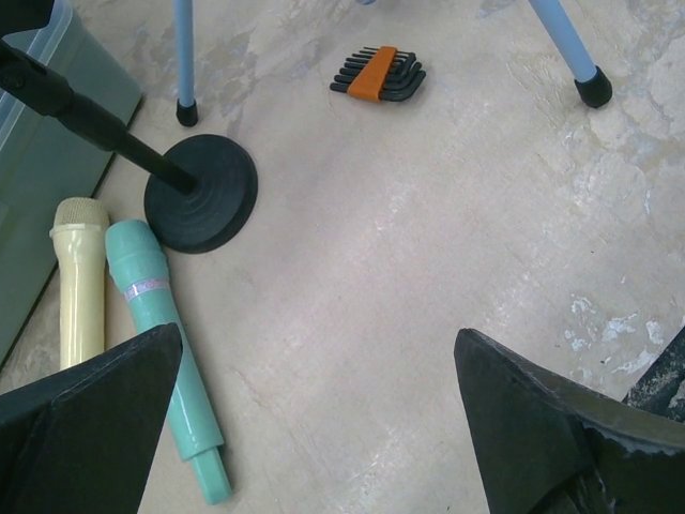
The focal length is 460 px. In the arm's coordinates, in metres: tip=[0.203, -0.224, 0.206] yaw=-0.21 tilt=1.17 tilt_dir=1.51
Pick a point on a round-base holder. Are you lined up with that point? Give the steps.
Round-base holder: at (196, 220)
Going straight down, the gripper lands at: (417, 372)
Offset right in the image ≈ -0.179 m
Offset up in the image ≈ 0.127 m
Image right, in the arm's axes = (cos(yaw), sin(yaw)) = (cos(-0.21), sin(-0.21)) = (0.978, -0.208)
Image up, in the arm's axes = (-sin(yaw), cos(yaw)) = (0.208, 0.978)
Move = offset right × image right + offset up × image up = -0.179 × (0.978, -0.208) + 0.127 × (0.208, 0.978) = (-0.149, 0.161) m
New position = tip + move = (0.203, -0.224) + (-0.149, 0.161) = (0.054, -0.063) m
Length of the move = √((-0.149)² + 0.161²) = 0.219 m
Lined up (within 0.02 m)? 0.219 ≥ 0.02, so no
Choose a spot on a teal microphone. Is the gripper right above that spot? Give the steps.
Teal microphone: at (139, 272)
Going straight down, the gripper lands at: (417, 372)
Offset right in the image ≈ -0.214 m
Offset up in the image ≈ 0.079 m
Image right, in the arm's axes = (cos(yaw), sin(yaw)) = (cos(-0.21), sin(-0.21)) = (0.978, -0.208)
Image up, in the arm's axes = (-sin(yaw), cos(yaw)) = (0.208, 0.978)
Move = offset right × image right + offset up × image up = -0.214 × (0.978, -0.208) + 0.079 × (0.208, 0.978) = (-0.193, 0.122) m
New position = tip + move = (0.203, -0.224) + (-0.193, 0.122) = (0.010, -0.102) m
Length of the move = √((-0.193)² + 0.122²) = 0.228 m
Lined up (within 0.02 m)? 0.228 ≥ 0.02, so no
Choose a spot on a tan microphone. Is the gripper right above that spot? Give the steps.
Tan microphone: at (79, 220)
Going straight down, the gripper lands at: (417, 372)
Offset right in the image ≈ -0.281 m
Offset up in the image ≈ 0.129 m
Image right, in the arm's axes = (cos(yaw), sin(yaw)) = (cos(-0.21), sin(-0.21)) = (0.978, -0.208)
Image up, in the arm's axes = (-sin(yaw), cos(yaw)) = (0.208, 0.978)
Move = offset right × image right + offset up × image up = -0.281 × (0.978, -0.208) + 0.129 × (0.208, 0.978) = (-0.248, 0.185) m
New position = tip + move = (0.203, -0.224) + (-0.248, 0.185) = (-0.045, -0.039) m
Length of the move = √((-0.248)² + 0.185²) = 0.309 m
Lined up (within 0.02 m)? 0.309 ≥ 0.02, so no
